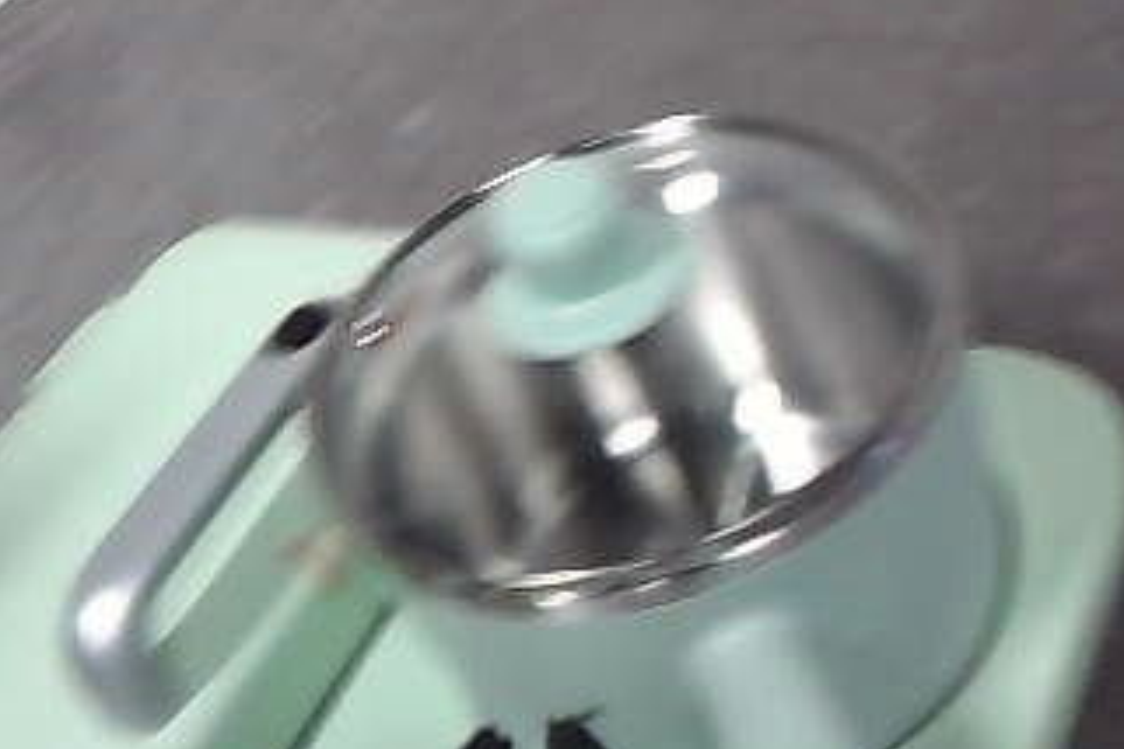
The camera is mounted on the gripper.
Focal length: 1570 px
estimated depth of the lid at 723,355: 38 centimeters
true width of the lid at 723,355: 10 centimeters
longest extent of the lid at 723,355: 15 centimeters
